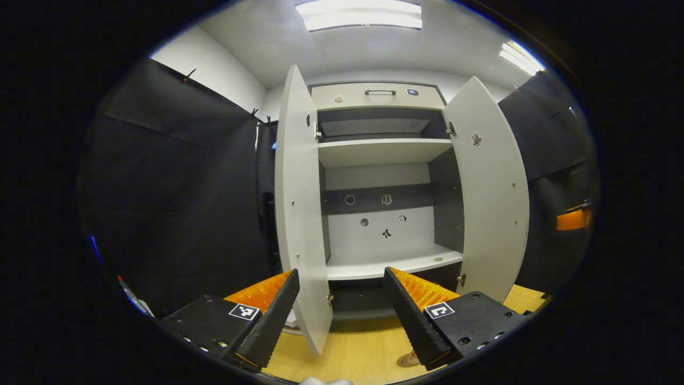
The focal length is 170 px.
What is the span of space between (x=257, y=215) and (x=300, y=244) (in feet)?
2.942

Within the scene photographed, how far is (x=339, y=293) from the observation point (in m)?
0.642

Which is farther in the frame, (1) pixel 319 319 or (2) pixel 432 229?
(2) pixel 432 229

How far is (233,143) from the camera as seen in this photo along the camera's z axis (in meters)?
0.825

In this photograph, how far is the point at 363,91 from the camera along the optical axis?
19.19 inches

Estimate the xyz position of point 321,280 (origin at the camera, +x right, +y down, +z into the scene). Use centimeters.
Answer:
(-5.8, 23.1, 36.6)

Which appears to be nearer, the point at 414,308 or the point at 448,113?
the point at 414,308

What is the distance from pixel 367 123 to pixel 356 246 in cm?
57.0

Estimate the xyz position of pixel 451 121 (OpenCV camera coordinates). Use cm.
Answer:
(34.8, -28.0, 44.1)

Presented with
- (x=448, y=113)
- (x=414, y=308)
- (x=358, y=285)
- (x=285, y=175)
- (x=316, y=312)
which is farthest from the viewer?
(x=358, y=285)

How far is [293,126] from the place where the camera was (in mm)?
264

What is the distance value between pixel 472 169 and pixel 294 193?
18.58 inches

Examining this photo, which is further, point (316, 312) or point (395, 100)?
point (395, 100)

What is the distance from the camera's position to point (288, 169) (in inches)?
9.58

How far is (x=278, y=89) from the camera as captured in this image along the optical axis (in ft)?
5.528

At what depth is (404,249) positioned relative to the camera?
2.214 ft

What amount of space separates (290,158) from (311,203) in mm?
139

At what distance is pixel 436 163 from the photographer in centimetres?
63.3

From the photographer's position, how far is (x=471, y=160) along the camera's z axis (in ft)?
1.282

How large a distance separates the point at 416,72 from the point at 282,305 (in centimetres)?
261.6

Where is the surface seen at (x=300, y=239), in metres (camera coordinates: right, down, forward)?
(-0.073, 0.079, 0.264)

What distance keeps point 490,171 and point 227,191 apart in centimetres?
110.5

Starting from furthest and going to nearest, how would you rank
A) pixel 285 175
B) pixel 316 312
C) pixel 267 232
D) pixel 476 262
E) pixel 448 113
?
pixel 267 232 → pixel 448 113 → pixel 476 262 → pixel 316 312 → pixel 285 175
